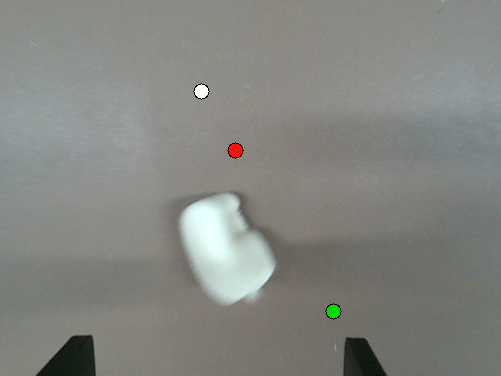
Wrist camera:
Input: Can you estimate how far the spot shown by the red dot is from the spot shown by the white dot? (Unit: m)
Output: approx. 0.04 meters
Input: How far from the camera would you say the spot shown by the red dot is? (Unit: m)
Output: approx. 0.28 meters
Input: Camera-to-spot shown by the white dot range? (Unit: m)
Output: approx. 0.27 meters
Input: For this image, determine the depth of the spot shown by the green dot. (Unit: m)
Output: approx. 0.29 meters
